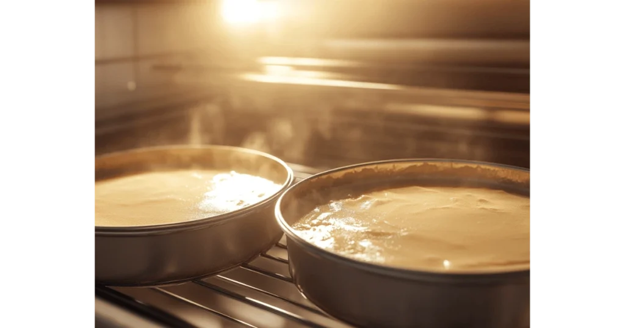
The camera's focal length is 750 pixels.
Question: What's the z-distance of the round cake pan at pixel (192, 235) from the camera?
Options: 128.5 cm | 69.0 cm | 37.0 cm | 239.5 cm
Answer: 69.0 cm

